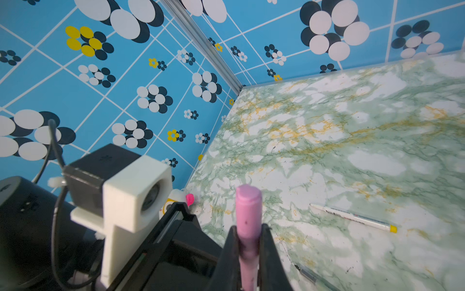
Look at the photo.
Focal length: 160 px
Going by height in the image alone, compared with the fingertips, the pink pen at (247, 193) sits higher.
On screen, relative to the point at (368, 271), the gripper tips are higher.
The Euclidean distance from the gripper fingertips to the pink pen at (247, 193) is 3.1 centimetres.
